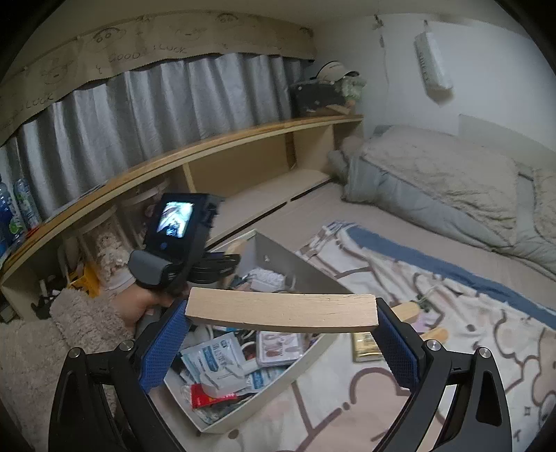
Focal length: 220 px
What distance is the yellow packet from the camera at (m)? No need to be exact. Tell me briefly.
Approximately 0.33m.
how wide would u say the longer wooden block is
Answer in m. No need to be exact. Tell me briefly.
Something like 0.02m.
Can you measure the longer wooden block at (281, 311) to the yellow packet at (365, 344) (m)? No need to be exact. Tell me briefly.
Approximately 0.31m.
